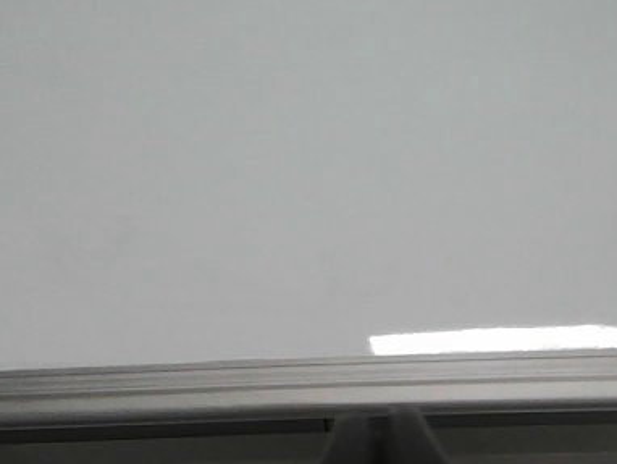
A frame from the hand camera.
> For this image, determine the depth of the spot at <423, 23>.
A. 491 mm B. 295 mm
B
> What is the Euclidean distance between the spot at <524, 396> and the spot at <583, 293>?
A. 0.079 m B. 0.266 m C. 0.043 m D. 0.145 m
C
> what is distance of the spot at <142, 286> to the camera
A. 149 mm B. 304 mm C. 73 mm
B
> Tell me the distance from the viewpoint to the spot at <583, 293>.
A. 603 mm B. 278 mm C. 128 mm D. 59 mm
B
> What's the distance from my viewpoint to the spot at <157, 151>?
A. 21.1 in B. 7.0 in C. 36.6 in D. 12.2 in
D
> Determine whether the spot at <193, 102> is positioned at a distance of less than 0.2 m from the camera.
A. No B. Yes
A
